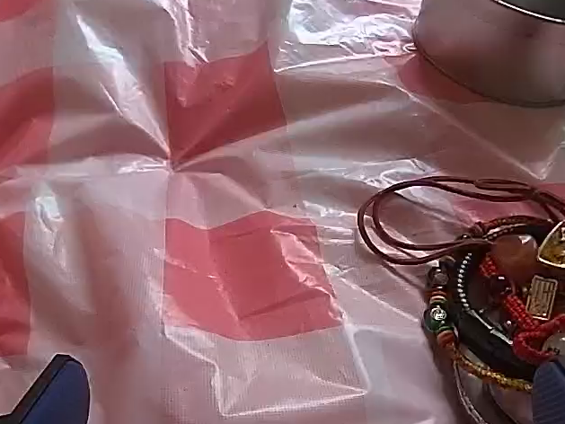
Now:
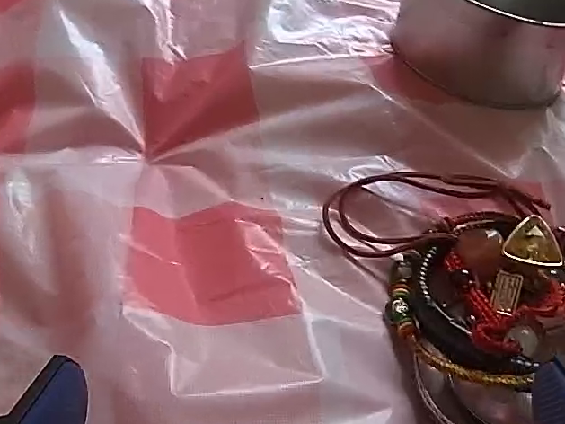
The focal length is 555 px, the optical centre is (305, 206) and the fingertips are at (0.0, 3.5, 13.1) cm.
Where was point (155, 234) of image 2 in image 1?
[190, 246]
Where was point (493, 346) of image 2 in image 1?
[534, 355]
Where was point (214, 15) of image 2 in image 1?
[233, 16]
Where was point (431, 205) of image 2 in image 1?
[463, 209]
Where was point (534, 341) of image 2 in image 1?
out of view
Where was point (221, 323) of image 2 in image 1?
[263, 338]
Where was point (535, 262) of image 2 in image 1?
out of view
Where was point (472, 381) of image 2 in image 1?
[513, 389]
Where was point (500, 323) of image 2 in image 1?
[539, 331]
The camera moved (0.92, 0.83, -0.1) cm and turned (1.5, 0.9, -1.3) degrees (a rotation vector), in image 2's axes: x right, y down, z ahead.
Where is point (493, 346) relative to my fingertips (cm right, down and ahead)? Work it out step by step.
Match in image 1: (534, 355)
Lens distortion: too large to triangulate
Depth by eye ≈ 14.4 cm
Right of the camera ≈ 5.2 cm
Down from the camera ≈ 3.9 cm
From the fingertips = (right, down, depth) − fingertips = (5.2, 3.9, 14.4) − (0.0, 3.5, 13.1) = (5.2, 0.4, 1.3) cm
Between the fingers? no
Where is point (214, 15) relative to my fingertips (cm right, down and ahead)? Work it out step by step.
Match in image 1: (233, 16)
Lens distortion: too large to triangulate
Depth by eye ≈ 28.8 cm
Right of the camera ≈ -5.0 cm
Down from the camera ≈ -10.4 cm
From the fingertips = (right, down, depth) − fingertips = (-5.0, -10.4, 28.8) − (0.0, 3.5, 13.1) = (-5.0, -13.9, 15.7) cm
Between the fingers? no
